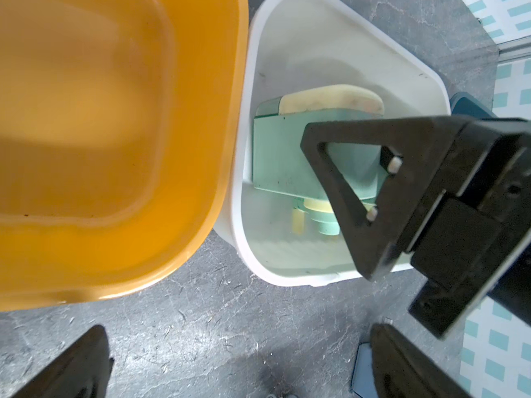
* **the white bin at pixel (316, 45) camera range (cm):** 20.2
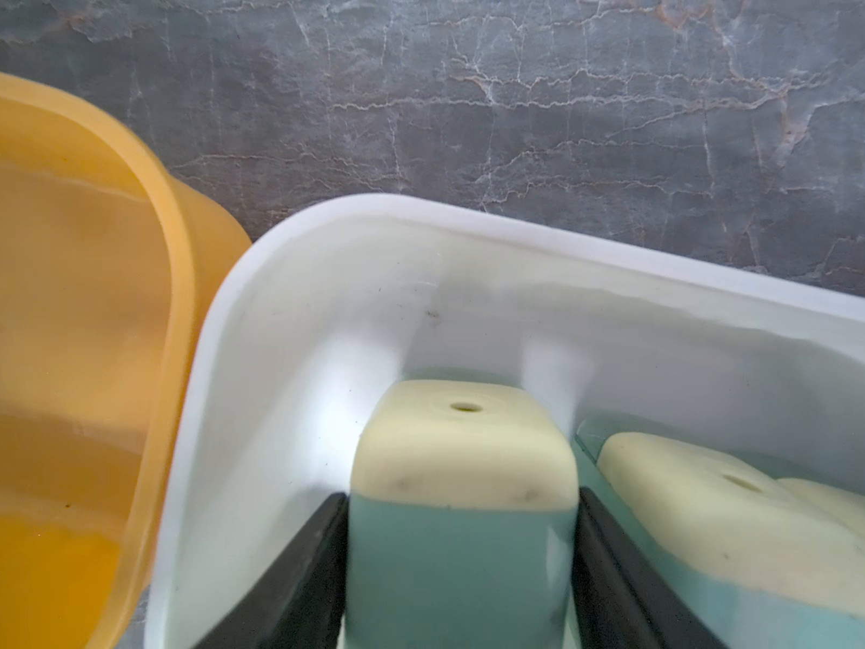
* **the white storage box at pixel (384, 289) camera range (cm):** 15.8
